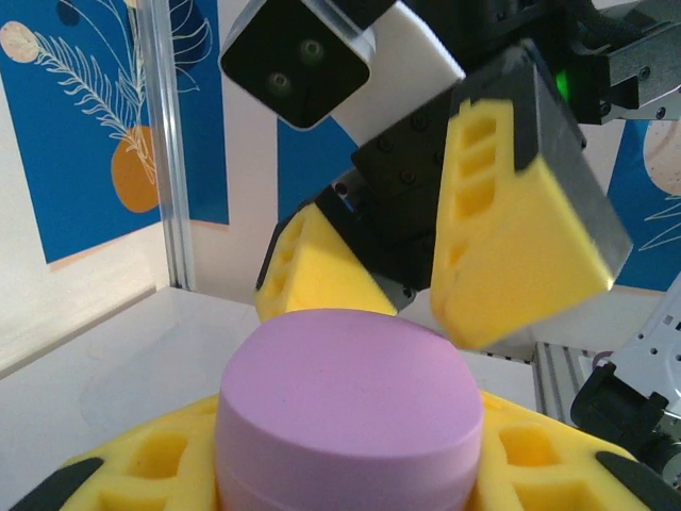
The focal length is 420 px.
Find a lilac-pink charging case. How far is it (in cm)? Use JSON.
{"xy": [351, 409], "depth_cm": 5.4}
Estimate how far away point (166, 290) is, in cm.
85.1
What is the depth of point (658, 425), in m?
0.342
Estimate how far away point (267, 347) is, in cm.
6.9
